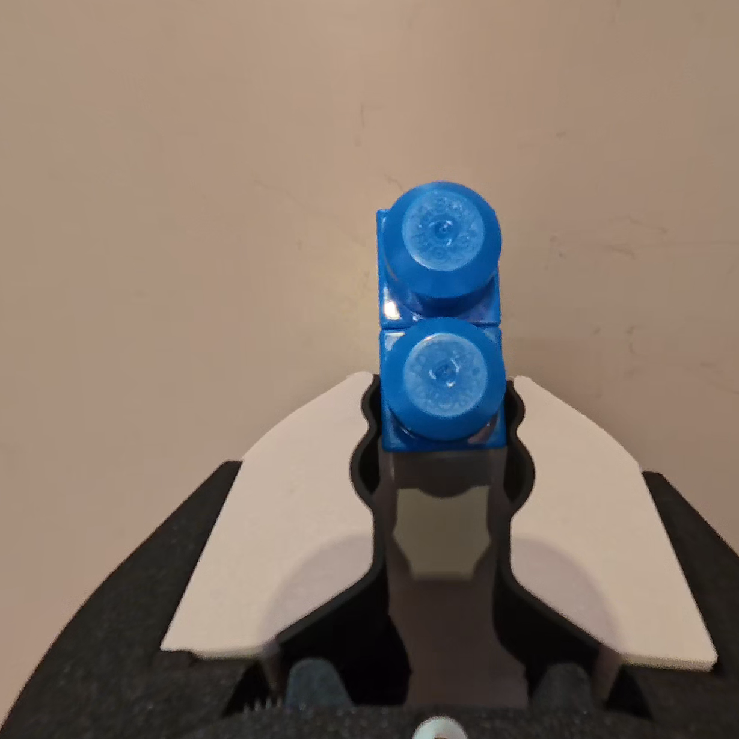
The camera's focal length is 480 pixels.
Prompt: Tell me how far into the scene the grey table at x=430, y=26 sits, measured from the camera.
Response: 181 mm

Prompt: Let me know the depth of point x=211, y=65.
Response: 185 mm

Prompt: How far does point x=388, y=480 lie from the point of view of this shot?
Response: 154 mm

Prompt: Need depth of point x=399, y=408 from the camera.
Response: 102 mm

Prompt: Which is the closer of the two, point x=346, y=23 or point x=729, y=356?
Response: point x=729, y=356

Prompt: How long would a straight line from the grey table at x=430, y=26 to point x=399, y=408 be?
Response: 150 mm

Prompt: Estimate depth: point x=329, y=154.
Response: 176 mm

